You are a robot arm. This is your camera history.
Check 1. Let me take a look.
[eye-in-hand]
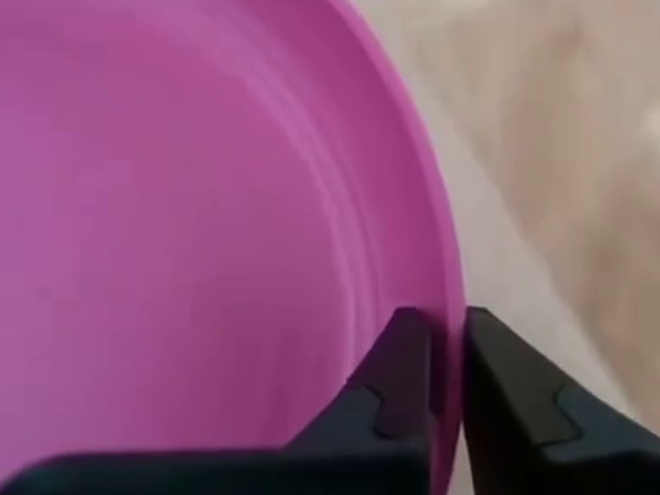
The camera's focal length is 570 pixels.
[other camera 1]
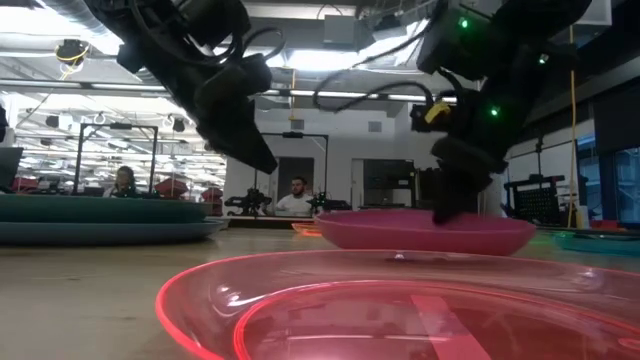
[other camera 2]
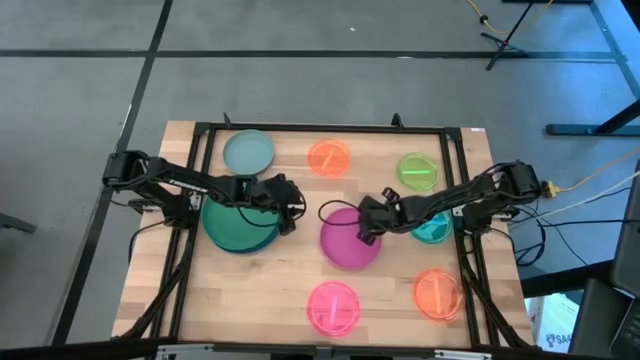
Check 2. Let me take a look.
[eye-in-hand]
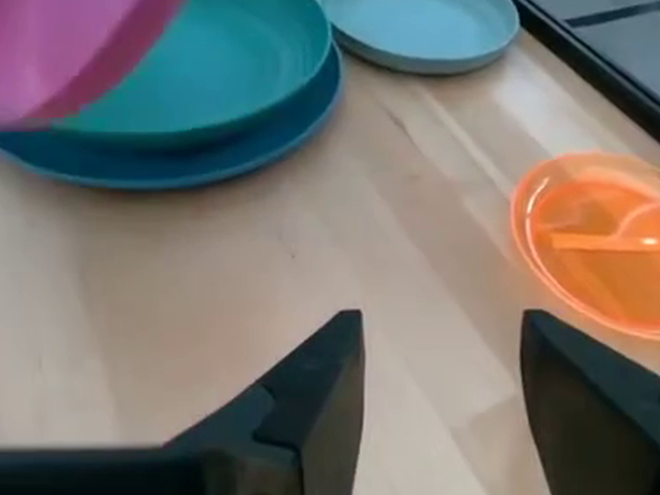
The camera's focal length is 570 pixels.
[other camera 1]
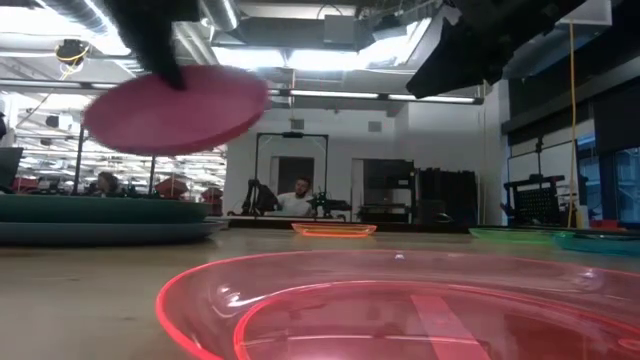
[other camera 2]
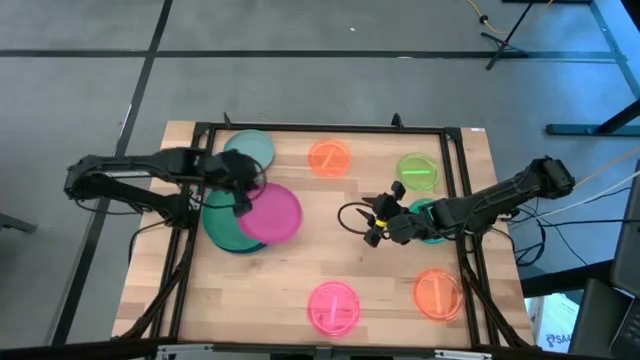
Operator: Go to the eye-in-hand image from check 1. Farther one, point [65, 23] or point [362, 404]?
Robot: point [65, 23]
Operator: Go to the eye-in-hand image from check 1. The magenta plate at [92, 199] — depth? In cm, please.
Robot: 13.4
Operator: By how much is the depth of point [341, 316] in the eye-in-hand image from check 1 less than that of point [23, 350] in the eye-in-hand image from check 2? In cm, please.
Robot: 16.9
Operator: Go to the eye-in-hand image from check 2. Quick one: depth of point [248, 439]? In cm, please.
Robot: 6.2
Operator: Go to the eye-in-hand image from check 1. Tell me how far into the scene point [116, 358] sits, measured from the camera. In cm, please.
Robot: 12.9
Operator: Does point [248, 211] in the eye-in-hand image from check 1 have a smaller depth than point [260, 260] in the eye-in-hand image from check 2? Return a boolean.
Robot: true
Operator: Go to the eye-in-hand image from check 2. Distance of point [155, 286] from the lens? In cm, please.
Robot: 32.3
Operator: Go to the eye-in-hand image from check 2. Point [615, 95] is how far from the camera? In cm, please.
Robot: 46.1
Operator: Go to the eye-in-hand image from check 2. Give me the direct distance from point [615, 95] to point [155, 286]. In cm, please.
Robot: 39.3
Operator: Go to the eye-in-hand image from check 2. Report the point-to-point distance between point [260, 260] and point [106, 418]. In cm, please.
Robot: 11.5
